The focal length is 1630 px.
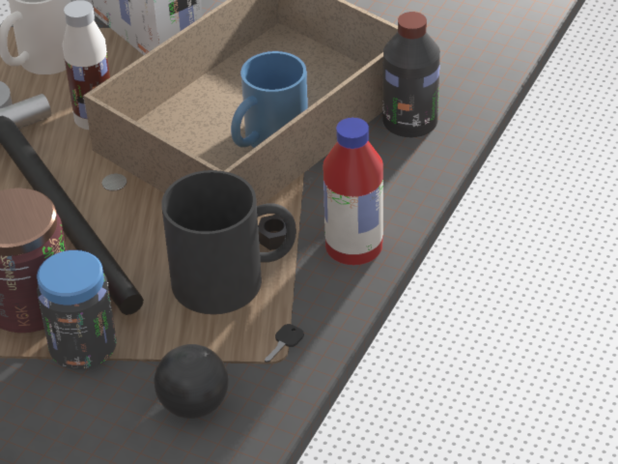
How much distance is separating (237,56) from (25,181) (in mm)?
298

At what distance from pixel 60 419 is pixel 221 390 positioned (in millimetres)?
154

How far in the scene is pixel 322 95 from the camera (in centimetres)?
180.0

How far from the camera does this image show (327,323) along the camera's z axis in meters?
1.555

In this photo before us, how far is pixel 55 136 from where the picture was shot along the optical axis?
176.5cm

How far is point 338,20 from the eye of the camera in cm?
182.5

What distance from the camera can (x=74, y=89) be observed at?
68.46 inches

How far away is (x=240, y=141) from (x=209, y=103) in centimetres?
11.9

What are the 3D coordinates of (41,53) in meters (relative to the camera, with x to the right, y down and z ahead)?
(-0.301, -0.200, 1.826)

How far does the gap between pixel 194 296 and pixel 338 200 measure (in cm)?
16.5

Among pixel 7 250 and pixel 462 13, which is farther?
pixel 462 13

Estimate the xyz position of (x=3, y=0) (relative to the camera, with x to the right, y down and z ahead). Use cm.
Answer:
(-66.2, -50.1, 352.5)

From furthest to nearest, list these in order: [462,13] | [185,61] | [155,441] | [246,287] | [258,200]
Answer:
[462,13] > [185,61] > [258,200] > [246,287] > [155,441]

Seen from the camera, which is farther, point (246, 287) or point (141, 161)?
point (141, 161)

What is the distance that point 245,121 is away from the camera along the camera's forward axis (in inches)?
68.02

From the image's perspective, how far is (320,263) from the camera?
63.59 inches

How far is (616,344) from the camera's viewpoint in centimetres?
274.3
